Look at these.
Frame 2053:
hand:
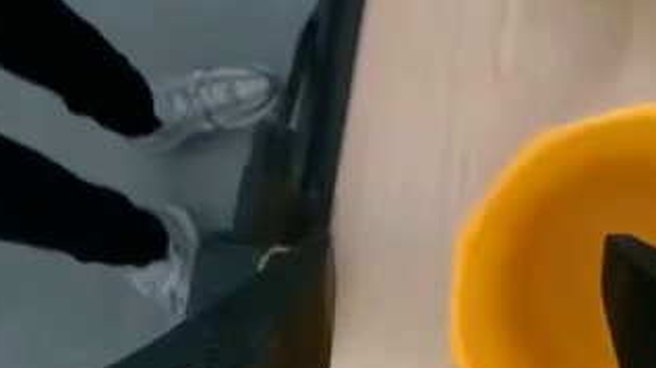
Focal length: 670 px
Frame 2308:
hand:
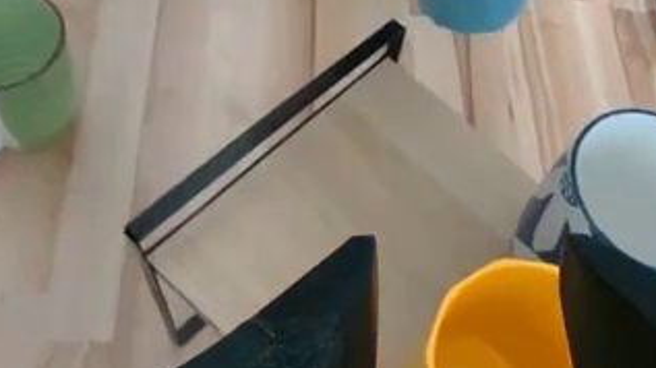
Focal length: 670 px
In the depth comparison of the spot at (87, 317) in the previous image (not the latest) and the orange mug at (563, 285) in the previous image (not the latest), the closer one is the orange mug at (563, 285) in the previous image (not the latest).
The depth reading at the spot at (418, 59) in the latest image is sixty-two centimetres.
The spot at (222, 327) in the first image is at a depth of eight centimetres.
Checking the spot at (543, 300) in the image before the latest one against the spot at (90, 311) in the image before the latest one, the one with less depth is the spot at (543, 300) in the image before the latest one.
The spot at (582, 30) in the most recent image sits sixty-seven centimetres from the camera.
